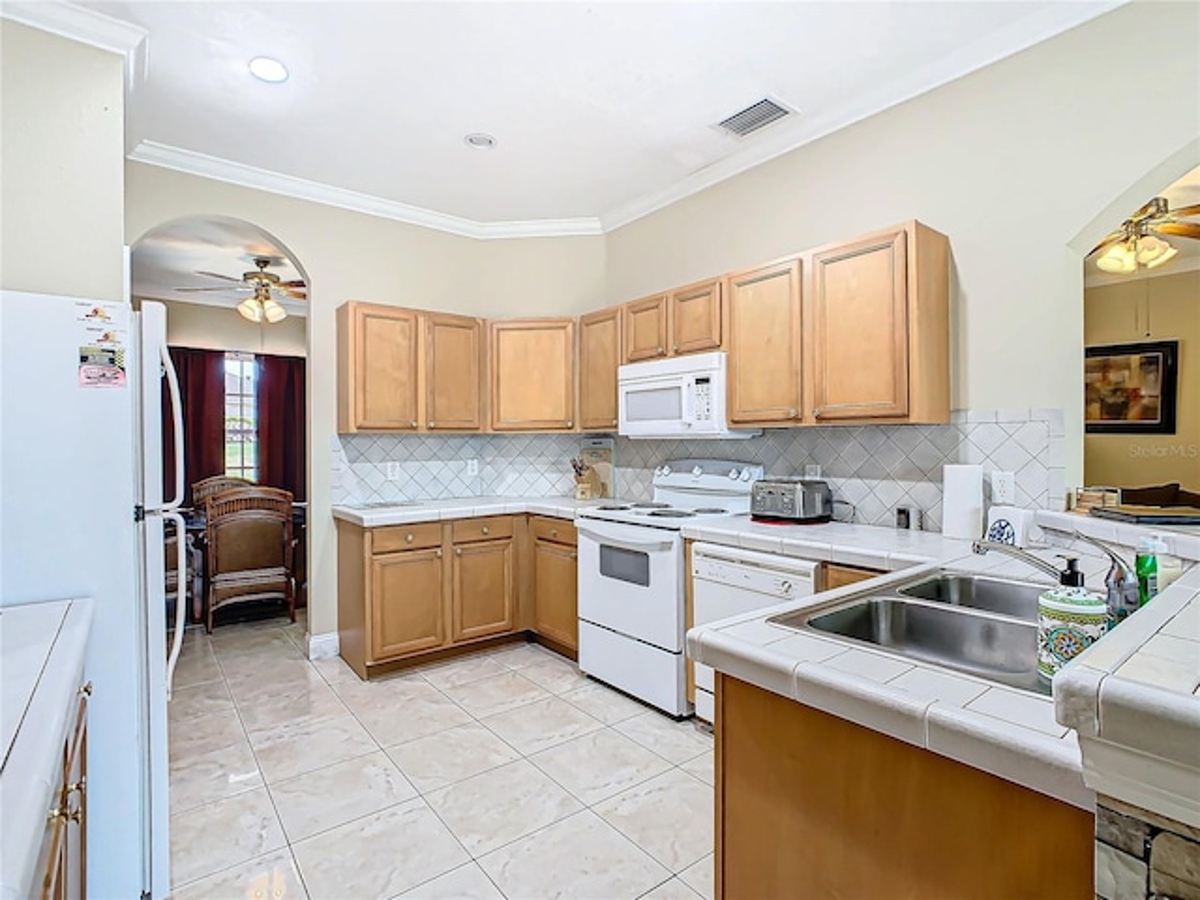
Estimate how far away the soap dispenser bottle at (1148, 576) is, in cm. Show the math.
Opposite edges: (1146, 538), (1146, 604)
Actual size ≈ 11.4 cm
Apparent size = 604 − 538 = 66 px
Focal length ≈ 640 px
Depth = focal length × actual size / apparent size = 640 × 11.4 / 66 = 110.5 cm
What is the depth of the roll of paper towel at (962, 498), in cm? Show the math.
Opposite edges: (963, 464), (962, 539)
Actual size ≈ 29.9 cm
Apparent size = √((963 − 962)² + (539 − 464)²) = 75 px
Depth = focal length × actual size / apparent size = 640 × 29.9 / 75 = 255.1 cm
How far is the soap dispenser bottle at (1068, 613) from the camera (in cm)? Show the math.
Opposite edges: (1076, 557), (1047, 685)
Actual size ≈ 20.8 cm
Apparent size = √((1076 − 1047)² + (685 − 557)²) = 131 px
Depth = focal length × actual size / apparent size = 640 × 20.8 / 131 = 101.6 cm
